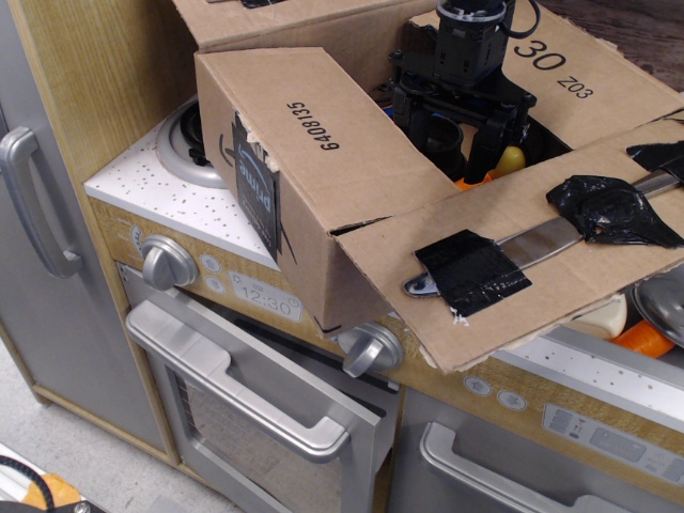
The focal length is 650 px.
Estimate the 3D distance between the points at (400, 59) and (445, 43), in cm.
4.0
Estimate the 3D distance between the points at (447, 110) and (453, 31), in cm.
5.5
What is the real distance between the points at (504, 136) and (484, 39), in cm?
6.1
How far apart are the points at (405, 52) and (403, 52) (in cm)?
0.1
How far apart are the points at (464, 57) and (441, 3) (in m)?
0.033
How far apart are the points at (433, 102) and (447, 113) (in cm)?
1.2
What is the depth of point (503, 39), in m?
0.406
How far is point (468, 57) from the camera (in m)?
0.386
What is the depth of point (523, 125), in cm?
40.3
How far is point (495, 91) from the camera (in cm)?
39.6
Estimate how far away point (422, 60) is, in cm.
42.2
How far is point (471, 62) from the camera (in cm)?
38.7
